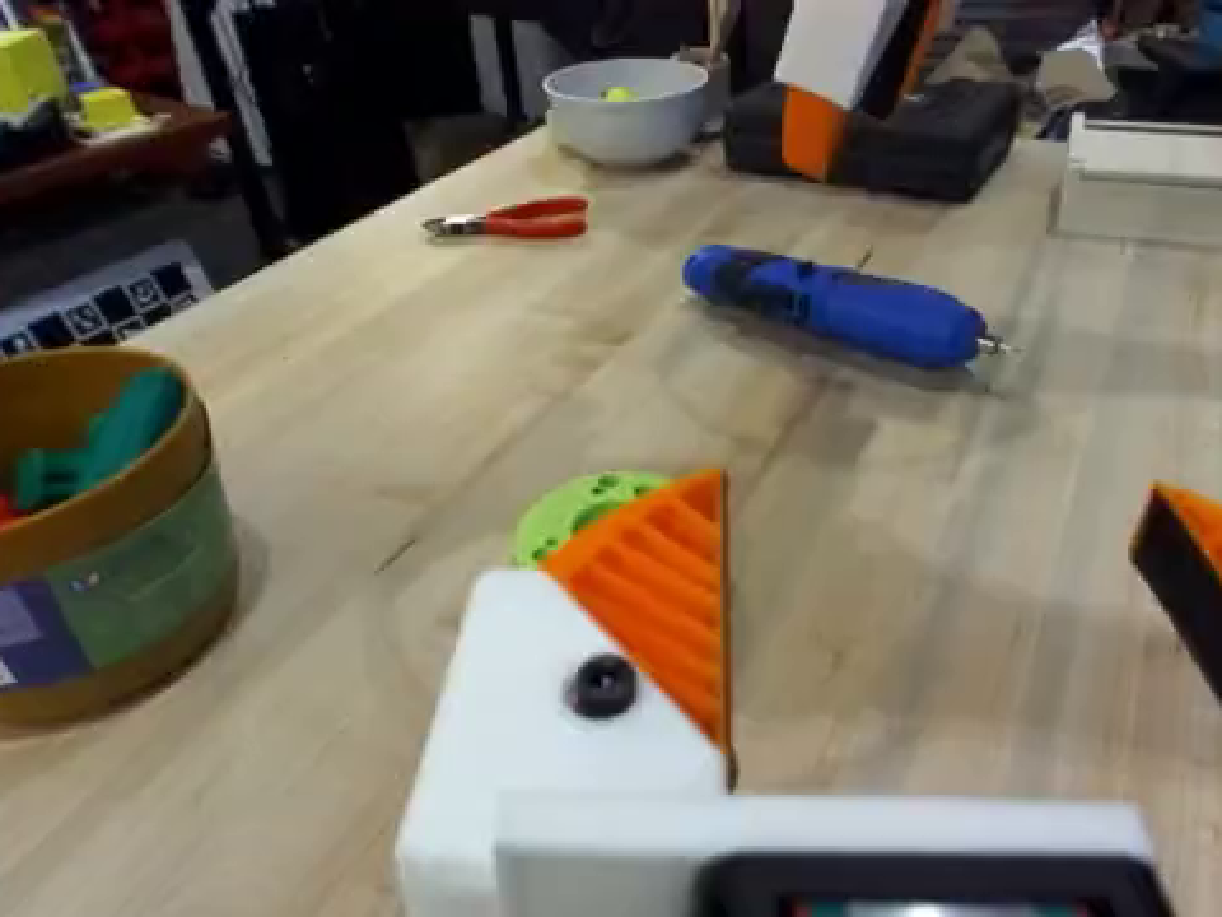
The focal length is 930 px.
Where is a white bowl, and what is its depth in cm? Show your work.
Location: (625, 108)
Endpoints: (546, 115), (707, 110)
Span in pixels = sqrt((707 - 546)^2 + (115 - 110)^2) = 161 px
True span: about 14.6 cm
Distance from the camera = focal length * true span / span in pixels = 930 * 14.6 / 161 = 84.3 cm
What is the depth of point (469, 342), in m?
0.604
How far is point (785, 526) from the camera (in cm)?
44.5
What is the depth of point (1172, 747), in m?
0.339
